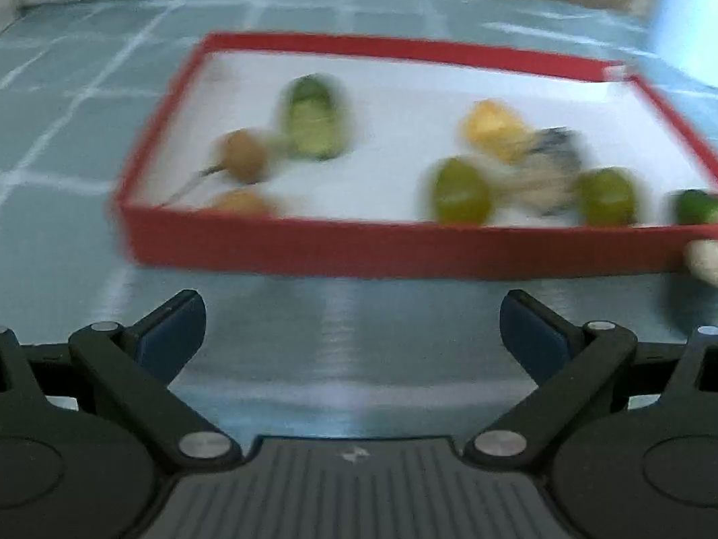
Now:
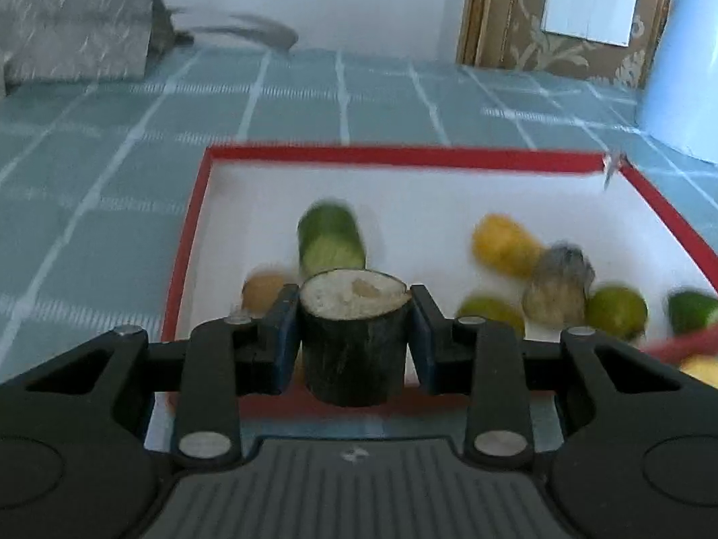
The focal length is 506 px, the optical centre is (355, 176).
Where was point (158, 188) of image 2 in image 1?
[155, 80]
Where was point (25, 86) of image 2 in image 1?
[38, 8]
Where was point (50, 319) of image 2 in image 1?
[39, 184]
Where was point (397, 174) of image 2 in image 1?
[388, 63]
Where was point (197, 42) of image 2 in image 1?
out of view
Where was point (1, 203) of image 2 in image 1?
[4, 99]
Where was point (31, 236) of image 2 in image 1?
[30, 122]
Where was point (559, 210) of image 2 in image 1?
[554, 106]
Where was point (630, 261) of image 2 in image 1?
[626, 155]
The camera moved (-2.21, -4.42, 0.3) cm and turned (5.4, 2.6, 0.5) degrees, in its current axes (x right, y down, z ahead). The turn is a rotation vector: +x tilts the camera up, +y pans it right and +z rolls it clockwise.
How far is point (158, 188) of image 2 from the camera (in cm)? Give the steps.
Same point in image 1: (155, 80)
Lens distortion: too large to triangulate
Depth by eye: about 33.1 cm
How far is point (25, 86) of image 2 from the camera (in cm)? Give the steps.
Same point in image 1: (38, 8)
Lens distortion: too large to triangulate
Depth by eye: about 46.5 cm
